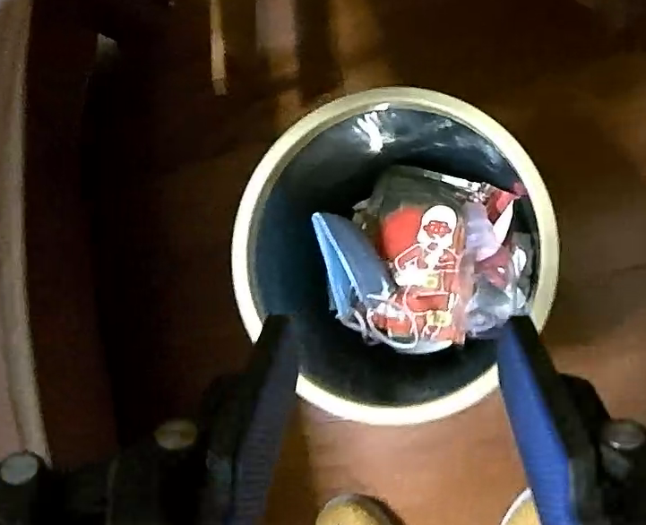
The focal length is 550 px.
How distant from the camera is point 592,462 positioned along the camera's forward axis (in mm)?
74

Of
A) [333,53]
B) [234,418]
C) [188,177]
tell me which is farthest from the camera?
[188,177]

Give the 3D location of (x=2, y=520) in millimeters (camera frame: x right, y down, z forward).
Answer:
(-49, 40, 66)

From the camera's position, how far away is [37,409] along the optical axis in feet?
1.602

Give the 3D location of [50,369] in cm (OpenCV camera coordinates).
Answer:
(-28.9, 12.0, 52.5)

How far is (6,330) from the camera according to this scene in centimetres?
46.6

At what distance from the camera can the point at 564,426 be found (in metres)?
0.083

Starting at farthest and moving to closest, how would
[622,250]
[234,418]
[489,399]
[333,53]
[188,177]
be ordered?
[188,177], [333,53], [489,399], [622,250], [234,418]

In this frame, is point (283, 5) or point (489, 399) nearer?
point (489, 399)

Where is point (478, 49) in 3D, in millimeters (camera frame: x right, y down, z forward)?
(178, -245, 582)

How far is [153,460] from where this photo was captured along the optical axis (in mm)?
80

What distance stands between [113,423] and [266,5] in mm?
588

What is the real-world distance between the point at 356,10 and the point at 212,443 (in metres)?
0.669

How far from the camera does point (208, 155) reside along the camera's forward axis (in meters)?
0.732

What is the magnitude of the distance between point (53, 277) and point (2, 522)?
54.9 centimetres

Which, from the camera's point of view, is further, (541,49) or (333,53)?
(333,53)

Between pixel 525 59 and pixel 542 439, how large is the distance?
570 mm

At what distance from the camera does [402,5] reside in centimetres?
62.5

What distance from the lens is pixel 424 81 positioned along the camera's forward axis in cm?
61.0

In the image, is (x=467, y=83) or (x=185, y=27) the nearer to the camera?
(x=467, y=83)

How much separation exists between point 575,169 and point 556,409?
1.690ft

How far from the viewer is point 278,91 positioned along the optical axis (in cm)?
69.2

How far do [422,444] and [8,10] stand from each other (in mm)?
672
